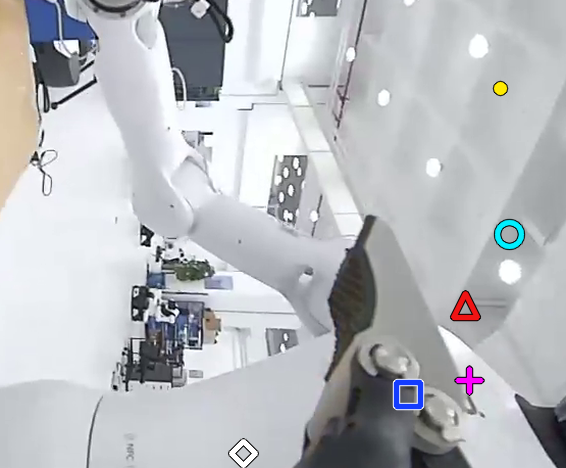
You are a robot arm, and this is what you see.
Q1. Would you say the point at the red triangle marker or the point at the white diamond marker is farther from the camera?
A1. point at the red triangle marker

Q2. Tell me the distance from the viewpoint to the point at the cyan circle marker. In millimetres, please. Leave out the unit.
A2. 6166

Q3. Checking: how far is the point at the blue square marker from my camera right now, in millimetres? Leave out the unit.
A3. 92

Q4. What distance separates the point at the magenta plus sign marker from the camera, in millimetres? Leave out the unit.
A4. 517

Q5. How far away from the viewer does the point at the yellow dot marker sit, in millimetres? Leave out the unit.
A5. 5975

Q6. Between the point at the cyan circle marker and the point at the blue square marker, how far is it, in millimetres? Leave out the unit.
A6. 6501

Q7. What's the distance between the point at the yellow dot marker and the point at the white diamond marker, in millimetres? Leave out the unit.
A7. 6210

